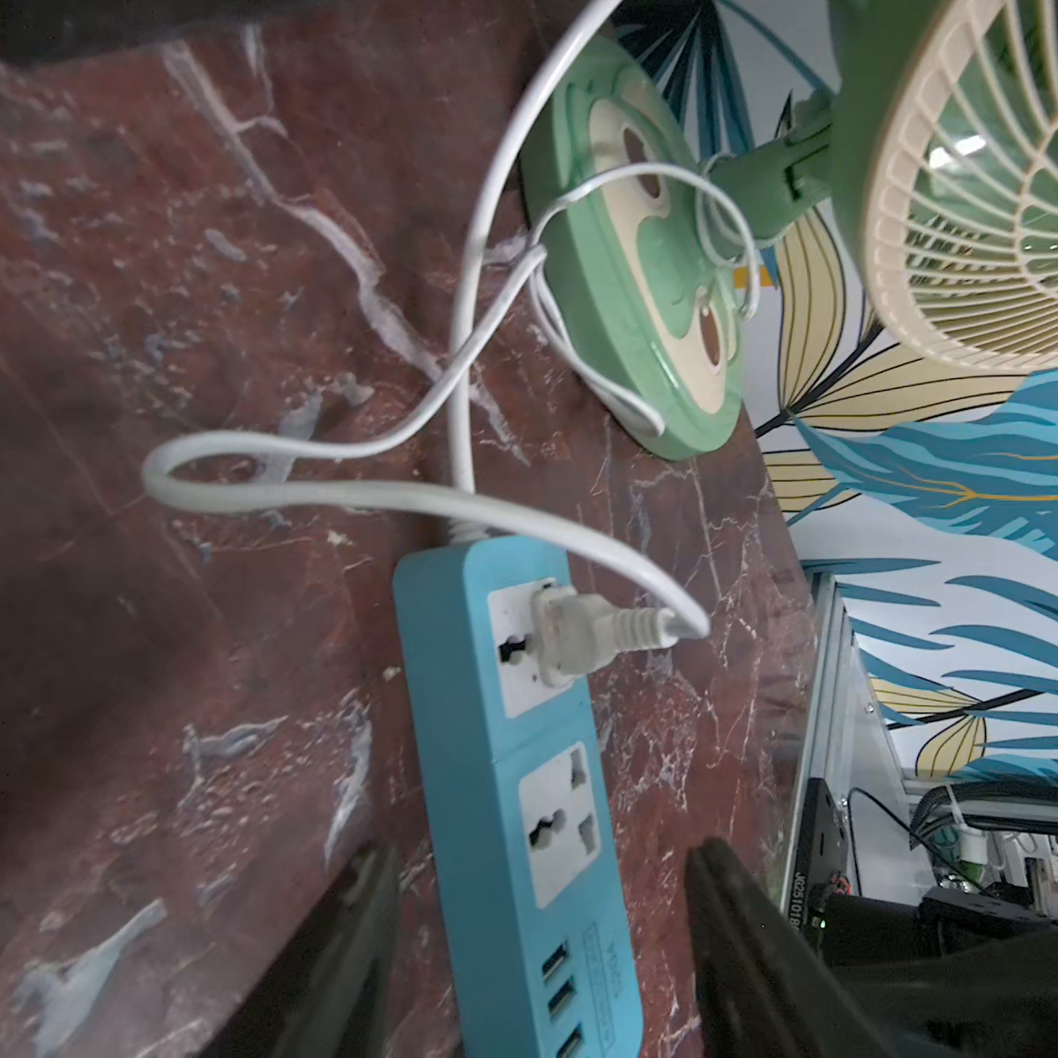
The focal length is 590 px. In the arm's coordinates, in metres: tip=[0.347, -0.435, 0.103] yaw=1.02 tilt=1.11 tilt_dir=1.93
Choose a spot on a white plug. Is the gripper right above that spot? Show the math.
White plug: at (585, 629)
Spot straight below the gripper: (280, 820)
Offset right in the image: about 0.060 m
Offset up in the image: about 0.045 m
Image right, in the arm's axes = (cos(yaw), sin(yaw)) = (cos(1.02), sin(1.02)) = (0.523, 0.852)
Image up, in the arm's axes = (-sin(yaw), cos(yaw)) = (-0.852, 0.523)
Move = offset right * image right + offset up * image up = 0.060 * (0.523, 0.852) + 0.045 * (-0.852, 0.523) = (-0.007, 0.075) m
Target = tip + move = (0.347, -0.435) + (-0.007, 0.075) = (0.340, -0.360) m
Distance to move = sqrt((-0.007)^2 + 0.075^2) = 0.075 m
Lined up (within 0.02 m)? 0.075 >= 0.02, so no
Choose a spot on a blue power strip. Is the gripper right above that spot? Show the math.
Blue power strip: at (510, 751)
Spot straight below the gripper: (280, 820)
Offset right in the image: about 0.048 m
Offset up in the image: about 0.014 m
Image right, in the arm's axes = (cos(yaw), sin(yaw)) = (cos(1.02), sin(1.02)) = (0.523, 0.852)
Image up, in the arm's axes = (-sin(yaw), cos(yaw)) = (-0.852, 0.523)
Move = offset right * image right + offset up * image up = 0.048 * (0.523, 0.852) + 0.014 * (-0.852, 0.523) = (0.013, 0.048) m
Target = tip + move = (0.347, -0.435) + (0.013, 0.048) = (0.360, -0.387) m
Distance to move = sqrt(0.013^2 + 0.048^2) = 0.050 m
Lined up (within 0.02 m)? 0.050 >= 0.02, so no
